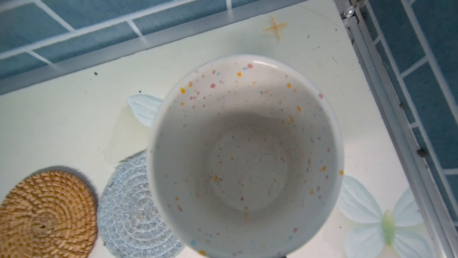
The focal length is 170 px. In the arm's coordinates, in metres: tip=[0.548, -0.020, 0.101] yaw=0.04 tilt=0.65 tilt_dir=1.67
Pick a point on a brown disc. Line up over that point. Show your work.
Brown disc: pixel (47, 209)
Going straight down, the gripper lands at: (243, 252)
Gap right in the picture ≈ -0.210 m
Gap up in the picture ≈ 0.014 m
Picture right, in the arm's axes = (cos(yaw), sin(yaw)) = (cos(0.04), sin(0.04)) = (0.999, 0.040)
Picture up, in the arm's axes = (-sin(yaw), cos(yaw)) = (-0.040, 0.999)
Move = gap right × picture right + gap up × picture up = -0.210 × (0.999, 0.040) + 0.014 × (-0.040, 0.999) = (-0.210, 0.006) m
Goal = tip + move = (0.548, -0.020) + (-0.210, 0.006) = (0.338, -0.014) m
Length of the move = √((-0.210)² + 0.006²) = 0.210 m
Lined up to begin with (within 0.02 m)? 0.210 ≥ 0.02, so no
